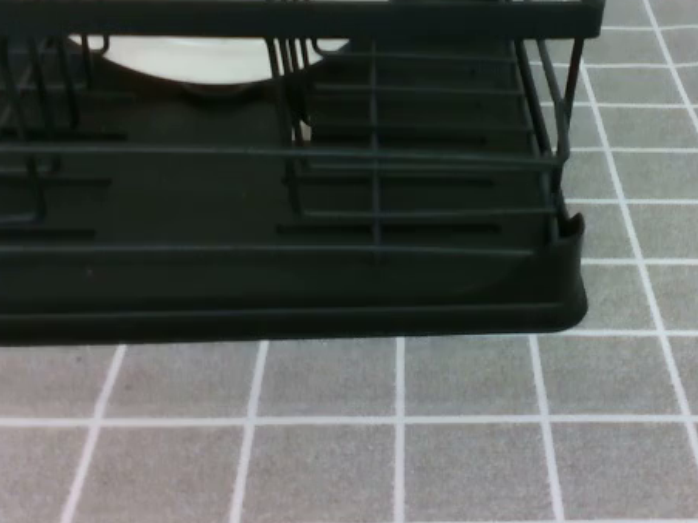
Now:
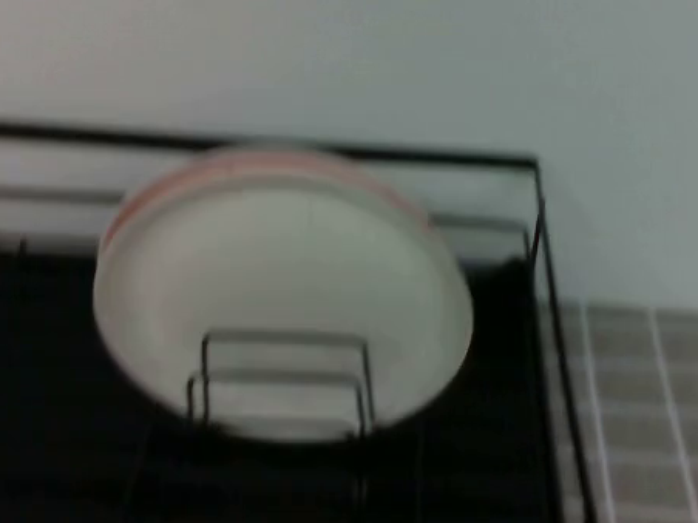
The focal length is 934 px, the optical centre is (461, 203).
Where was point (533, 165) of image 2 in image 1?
out of view
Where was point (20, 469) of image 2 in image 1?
out of view
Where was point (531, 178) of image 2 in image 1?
out of view
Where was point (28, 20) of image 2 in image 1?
out of view
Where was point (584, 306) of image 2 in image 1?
out of view
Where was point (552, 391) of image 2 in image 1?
hidden
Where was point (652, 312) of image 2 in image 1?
out of view
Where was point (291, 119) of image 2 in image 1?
out of view
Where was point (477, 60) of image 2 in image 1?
out of view
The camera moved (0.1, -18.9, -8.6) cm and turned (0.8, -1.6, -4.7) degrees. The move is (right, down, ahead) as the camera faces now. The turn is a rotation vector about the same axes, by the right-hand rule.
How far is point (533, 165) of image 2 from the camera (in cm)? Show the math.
Match in image 1: out of view, so can't triangulate
Depth ≈ 57.3 cm
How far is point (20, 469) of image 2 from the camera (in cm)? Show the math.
Match in image 1: out of view, so can't triangulate
Depth ≈ 48.8 cm
